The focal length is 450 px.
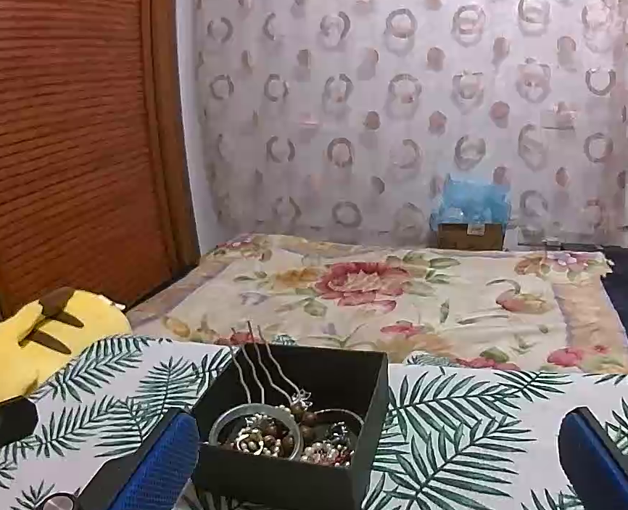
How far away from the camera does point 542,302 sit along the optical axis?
1.064m

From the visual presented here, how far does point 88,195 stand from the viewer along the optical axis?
1.118m

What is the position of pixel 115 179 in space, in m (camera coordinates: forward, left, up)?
(1.221, 0.590, 0.227)

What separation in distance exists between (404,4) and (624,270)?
153.5 centimetres

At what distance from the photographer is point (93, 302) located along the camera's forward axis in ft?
2.631

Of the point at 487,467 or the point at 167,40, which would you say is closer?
the point at 487,467

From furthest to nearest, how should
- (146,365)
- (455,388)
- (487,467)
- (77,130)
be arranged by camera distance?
(77,130) > (146,365) > (455,388) > (487,467)

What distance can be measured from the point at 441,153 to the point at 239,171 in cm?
106.4

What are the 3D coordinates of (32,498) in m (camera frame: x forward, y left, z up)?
(0.283, 0.249, -0.195)

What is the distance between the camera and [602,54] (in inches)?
63.18

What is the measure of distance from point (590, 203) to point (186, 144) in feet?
6.907

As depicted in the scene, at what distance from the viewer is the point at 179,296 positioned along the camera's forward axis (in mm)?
1199

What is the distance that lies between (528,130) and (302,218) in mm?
1226

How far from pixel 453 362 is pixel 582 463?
0.821 meters

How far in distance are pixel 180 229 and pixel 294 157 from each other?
0.890 metres

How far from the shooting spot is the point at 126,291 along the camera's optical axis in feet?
4.196

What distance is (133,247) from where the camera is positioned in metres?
1.308

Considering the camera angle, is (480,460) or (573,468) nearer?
(573,468)

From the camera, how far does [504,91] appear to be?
1.857 m

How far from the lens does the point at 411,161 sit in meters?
2.102

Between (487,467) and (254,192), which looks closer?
(487,467)

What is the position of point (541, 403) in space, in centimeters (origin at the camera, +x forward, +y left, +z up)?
(33.1, -19.2, -12.6)

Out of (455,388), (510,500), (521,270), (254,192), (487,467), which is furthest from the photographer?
(254,192)
